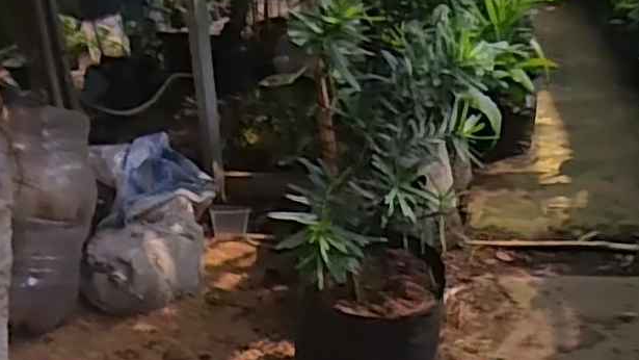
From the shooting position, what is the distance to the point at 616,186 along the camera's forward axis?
73.32 inches

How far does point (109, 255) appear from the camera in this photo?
1561mm

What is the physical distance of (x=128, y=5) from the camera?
7.997ft

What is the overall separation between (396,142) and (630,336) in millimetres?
587

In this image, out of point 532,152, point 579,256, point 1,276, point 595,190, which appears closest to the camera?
point 1,276

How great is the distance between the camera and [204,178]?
77.31 inches

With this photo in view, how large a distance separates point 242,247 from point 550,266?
30.05 inches

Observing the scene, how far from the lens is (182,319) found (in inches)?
62.38

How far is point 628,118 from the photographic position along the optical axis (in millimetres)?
2193

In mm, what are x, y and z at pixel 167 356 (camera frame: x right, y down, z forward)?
(-304, 352, 1430)

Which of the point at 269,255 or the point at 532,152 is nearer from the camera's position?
the point at 269,255

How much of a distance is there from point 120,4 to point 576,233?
166.3 centimetres

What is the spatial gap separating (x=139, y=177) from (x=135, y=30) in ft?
2.805

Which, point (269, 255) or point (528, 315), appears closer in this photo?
point (528, 315)

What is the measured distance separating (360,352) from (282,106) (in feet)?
4.552

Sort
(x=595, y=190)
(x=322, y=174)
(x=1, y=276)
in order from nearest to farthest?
(x=322, y=174) < (x=1, y=276) < (x=595, y=190)

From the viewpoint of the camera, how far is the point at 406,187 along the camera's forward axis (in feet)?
3.585

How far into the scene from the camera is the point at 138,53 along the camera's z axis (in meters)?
2.551

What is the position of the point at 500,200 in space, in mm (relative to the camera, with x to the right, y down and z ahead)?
(475, 53, 1874)

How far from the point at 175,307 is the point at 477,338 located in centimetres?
69.0

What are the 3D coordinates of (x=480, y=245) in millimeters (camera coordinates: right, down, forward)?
(394, 159, 1747)

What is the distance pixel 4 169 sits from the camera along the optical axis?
1290mm

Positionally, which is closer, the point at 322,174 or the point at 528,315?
the point at 322,174
